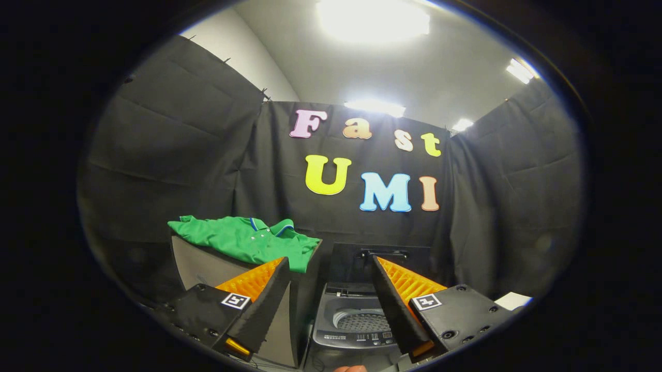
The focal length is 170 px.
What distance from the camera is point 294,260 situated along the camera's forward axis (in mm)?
273

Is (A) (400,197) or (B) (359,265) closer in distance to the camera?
(B) (359,265)

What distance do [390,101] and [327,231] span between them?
2787mm

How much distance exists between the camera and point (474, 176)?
0.937 m

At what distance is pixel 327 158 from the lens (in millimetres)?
1213

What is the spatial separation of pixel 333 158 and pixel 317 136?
250mm

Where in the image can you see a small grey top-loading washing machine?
(357, 323)

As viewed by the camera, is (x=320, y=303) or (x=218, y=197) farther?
(x=218, y=197)

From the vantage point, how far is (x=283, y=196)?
1.109 metres

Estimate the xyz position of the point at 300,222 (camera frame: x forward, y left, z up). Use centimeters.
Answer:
(108.5, 23.4, -22.2)

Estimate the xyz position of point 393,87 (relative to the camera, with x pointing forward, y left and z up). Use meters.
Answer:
(2.100, -0.938, 1.966)

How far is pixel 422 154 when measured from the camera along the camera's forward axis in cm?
122.3

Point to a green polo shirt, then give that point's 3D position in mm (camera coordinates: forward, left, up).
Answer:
(248, 240), at (337, 199, -124)

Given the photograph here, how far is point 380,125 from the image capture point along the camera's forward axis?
4.257 ft

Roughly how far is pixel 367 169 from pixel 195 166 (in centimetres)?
114.2

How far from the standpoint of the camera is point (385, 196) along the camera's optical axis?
1.132 metres

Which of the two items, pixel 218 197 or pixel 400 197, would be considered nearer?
pixel 218 197

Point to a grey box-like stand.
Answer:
(199, 266)

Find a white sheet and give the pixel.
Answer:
(512, 300)

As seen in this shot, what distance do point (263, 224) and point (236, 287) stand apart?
1.468 ft

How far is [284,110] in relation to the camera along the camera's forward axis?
1.230m
